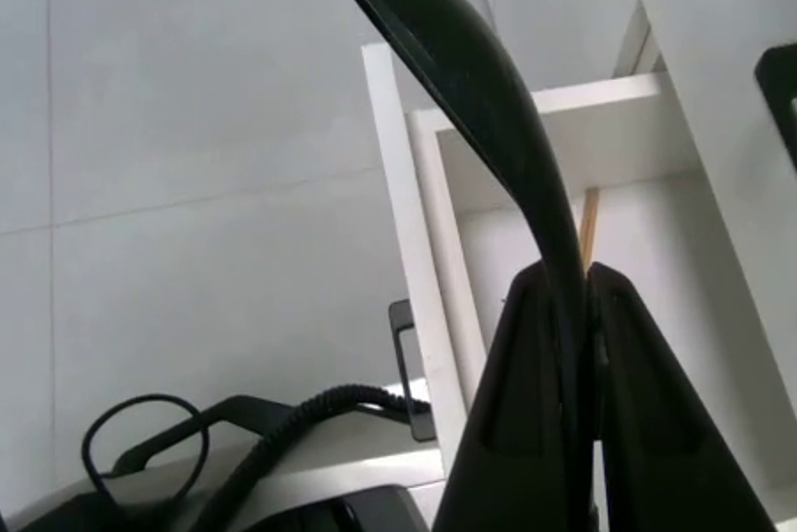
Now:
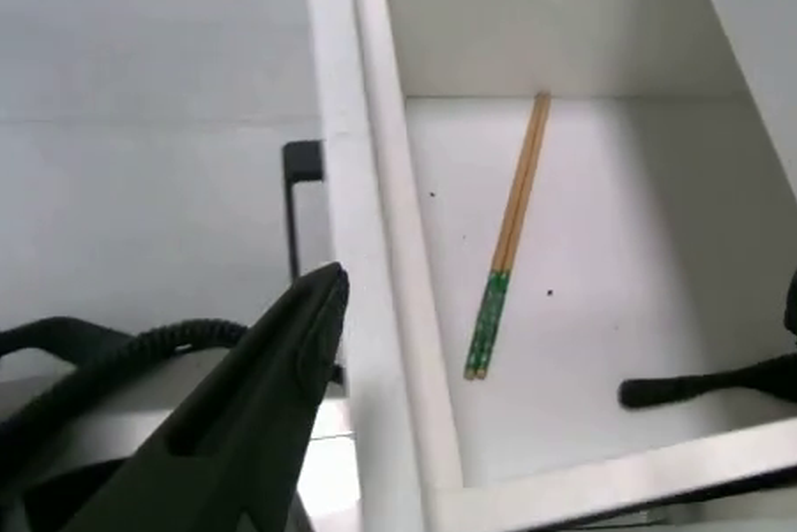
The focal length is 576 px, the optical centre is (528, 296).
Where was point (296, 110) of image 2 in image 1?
[378, 160]
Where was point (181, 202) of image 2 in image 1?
[297, 258]
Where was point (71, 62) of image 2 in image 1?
[194, 145]
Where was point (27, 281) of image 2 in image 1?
[195, 340]
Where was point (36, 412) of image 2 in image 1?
[238, 477]
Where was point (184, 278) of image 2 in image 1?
[311, 325]
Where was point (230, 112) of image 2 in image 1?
[324, 170]
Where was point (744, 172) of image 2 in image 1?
hidden
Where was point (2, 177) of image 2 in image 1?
[162, 255]
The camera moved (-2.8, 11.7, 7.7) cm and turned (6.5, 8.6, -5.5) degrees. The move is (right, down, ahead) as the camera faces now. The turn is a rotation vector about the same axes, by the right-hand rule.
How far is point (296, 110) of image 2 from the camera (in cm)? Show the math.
In image 1: (378, 160)
Lens distortion: small
With the camera's turn undone = (378, 160) rotated by (-6.5, -8.6, 5.5) degrees = (297, 204)
Disparity in y = 204 − 110 = 94 px
Pixels from centre = 204 − 296 = -92 px
Depth = (focal length × move down − pixels from centre × move ahead) / disparity = (576 × 11.7 − (-92) × 7.7) / 94 = (6739.2 − (-708.4)) / 94 = 7447.6 / 94 = 79.2 cm
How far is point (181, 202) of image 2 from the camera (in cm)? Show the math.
In image 1: (297, 258)
Lens distortion: small
With the camera's turn undone = (297, 258) rotated by (-6.5, -8.6, 5.5) degrees = (192, 295)
Disparity in y = 295 − 202 = 93 px
Pixels from centre = 295 − 296 = -1 px
Depth = (focal length × move down − pixels from centre × move ahead) / disparity = (576 × 11.7 − (-1) × 7.7) / 93 = (6739.2 − (-7.7)) / 93 = 6746.9 / 93 = 72.5 cm
